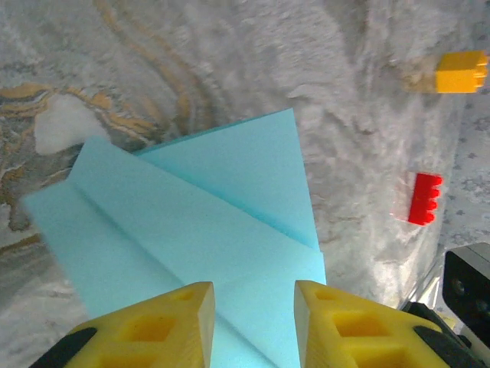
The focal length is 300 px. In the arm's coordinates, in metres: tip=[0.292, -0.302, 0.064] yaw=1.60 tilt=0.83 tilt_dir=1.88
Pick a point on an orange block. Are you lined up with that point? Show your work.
Orange block: pixel (462, 71)
Spot straight below the gripper: (193, 263)
Error right in the picture ≈ 0.350 m
Error up in the picture ≈ 0.096 m
Picture right, in the arm's axes = (cos(yaw), sin(yaw)) = (cos(1.60), sin(1.60)) = (-0.029, 1.000)
Picture up, in the arm's axes = (-sin(yaw), cos(yaw)) = (-1.000, -0.029)
Move = error right × picture right + error up × picture up = 0.350 × (-0.029, 1.000) + 0.096 × (-1.000, -0.029) = (-0.106, 0.347) m
Target = tip + move = (0.292, -0.302) + (-0.106, 0.347) = (0.186, 0.045) m
Distance to move = √((-0.106)² + 0.347²) = 0.363 m
Lined up (within 0.02 m)? 0.363 ≥ 0.02, so no
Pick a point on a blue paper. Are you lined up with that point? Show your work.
Blue paper: pixel (191, 230)
Spot straight below the gripper: (193, 263)
Error right in the picture ≈ 0.000 m
Error up in the picture ≈ 0.013 m
Picture right, in the arm's axes = (cos(yaw), sin(yaw)) = (cos(1.60), sin(1.60)) = (-0.029, 1.000)
Picture up, in the arm's axes = (-sin(yaw), cos(yaw)) = (-1.000, -0.029)
Move = error right × picture right + error up × picture up = 0.000 × (-0.029, 1.000) + 0.013 × (-1.000, -0.029) = (-0.013, 0.000) m
Target = tip + move = (0.292, -0.302) + (-0.013, 0.000) = (0.279, -0.302) m
Distance to move = √((-0.013)² + 0.000²) = 0.013 m
Lined up (within 0.02 m)? 0.013 < 0.02, so yes
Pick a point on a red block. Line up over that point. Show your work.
Red block: pixel (425, 198)
Spot straight below the gripper: (193, 263)
Error right in the picture ≈ 0.343 m
Error up in the picture ≈ -0.049 m, ignoring height (the point only appears above the landing spot because of the viewpoint)
Picture right, in the arm's axes = (cos(yaw), sin(yaw)) = (cos(1.60), sin(1.60)) = (-0.029, 1.000)
Picture up, in the arm's axes = (-sin(yaw), cos(yaw)) = (-1.000, -0.029)
Move = error right × picture right + error up × picture up = 0.343 × (-0.029, 1.000) + (-0.049) × (-1.000, -0.029) = (0.039, 0.344) m
Target = tip + move = (0.292, -0.302) + (0.039, 0.344) = (0.331, 0.042) m
Distance to move = √(0.039² + 0.344²) = 0.346 m
Lined up before the move (within 0.02 m)? 0.346 ≥ 0.02, so no
